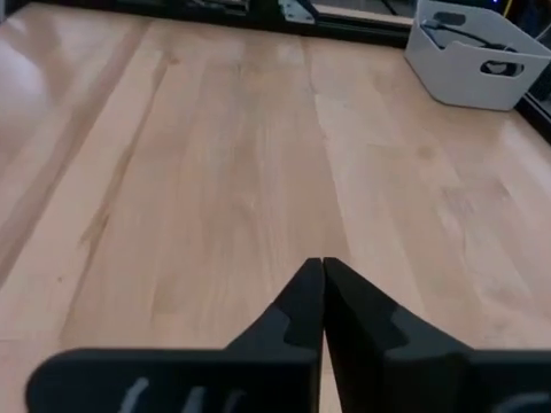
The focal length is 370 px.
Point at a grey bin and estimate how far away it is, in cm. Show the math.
Location: (447, 68)
Opposite edges: (409, 42), (539, 74)
Size in the image = √((539 - 409)² + (74 - 42)²) = 134 px
Actual size ≈ 18.8 cm
Depth = focal length × actual size / size in the image = 370 × 18.8 / 134 = 51.9 cm
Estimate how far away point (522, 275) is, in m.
0.297
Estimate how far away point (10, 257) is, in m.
0.242
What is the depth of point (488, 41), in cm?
57.6
